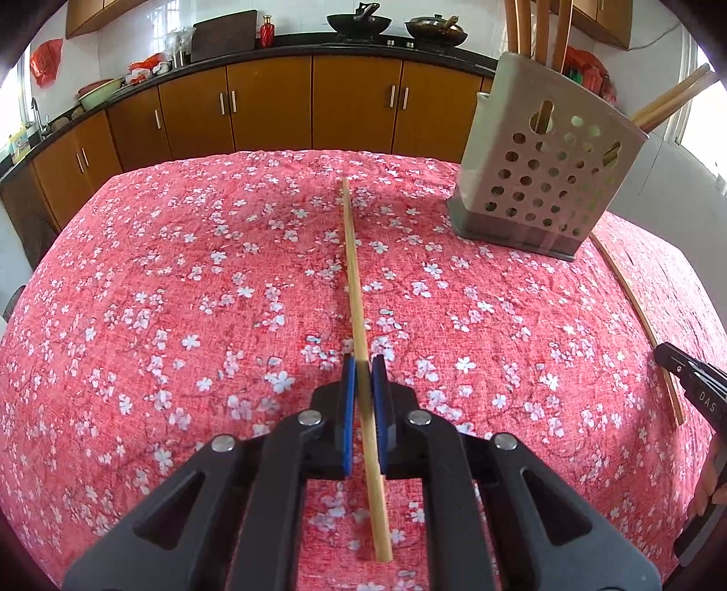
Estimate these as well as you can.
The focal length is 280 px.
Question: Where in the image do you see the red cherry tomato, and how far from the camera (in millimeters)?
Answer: No red cherry tomato in view, so I can't say.

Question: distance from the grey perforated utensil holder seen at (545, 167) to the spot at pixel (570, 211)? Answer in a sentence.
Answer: The actual distance between the grey perforated utensil holder seen at (545, 167) and the spot at pixel (570, 211) is close to 50mm.

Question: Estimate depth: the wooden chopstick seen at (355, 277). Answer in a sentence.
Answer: The distance between the lens and the wooden chopstick seen at (355, 277) is 158mm.

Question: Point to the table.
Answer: (181, 272)

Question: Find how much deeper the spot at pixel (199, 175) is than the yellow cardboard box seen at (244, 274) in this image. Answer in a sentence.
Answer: No yellow cardboard box in view, so I can't say.

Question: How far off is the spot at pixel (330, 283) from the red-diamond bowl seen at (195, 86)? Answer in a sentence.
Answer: This image doesn't seem to have a red-diamond bowl in it.

